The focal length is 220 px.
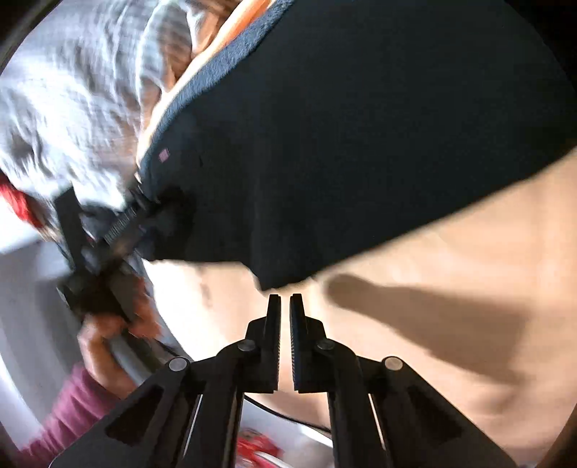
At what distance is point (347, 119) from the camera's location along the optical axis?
91mm

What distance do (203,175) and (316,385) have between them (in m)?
0.168

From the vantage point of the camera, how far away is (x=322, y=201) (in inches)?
4.51

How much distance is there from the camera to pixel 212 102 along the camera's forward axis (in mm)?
145

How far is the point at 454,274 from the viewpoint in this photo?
0.259ft

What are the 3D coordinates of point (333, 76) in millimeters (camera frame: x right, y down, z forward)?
(25, -85, 87)

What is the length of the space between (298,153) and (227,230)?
0.079 meters

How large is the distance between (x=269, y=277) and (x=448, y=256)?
0.105 meters

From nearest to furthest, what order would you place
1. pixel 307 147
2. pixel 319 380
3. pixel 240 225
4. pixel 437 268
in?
pixel 319 380 → pixel 437 268 → pixel 307 147 → pixel 240 225

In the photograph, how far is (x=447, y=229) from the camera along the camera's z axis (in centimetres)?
7.8

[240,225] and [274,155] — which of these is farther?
[240,225]

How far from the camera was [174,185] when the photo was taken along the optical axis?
0.670 ft

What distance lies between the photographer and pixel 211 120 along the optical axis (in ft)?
0.495

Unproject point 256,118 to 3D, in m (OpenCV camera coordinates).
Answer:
(-0.018, -0.082, 0.127)

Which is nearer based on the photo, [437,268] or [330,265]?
[437,268]

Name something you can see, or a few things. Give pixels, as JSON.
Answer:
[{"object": "pants", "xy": [360, 143]}]

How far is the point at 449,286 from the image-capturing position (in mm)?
81

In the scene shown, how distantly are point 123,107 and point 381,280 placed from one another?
340mm
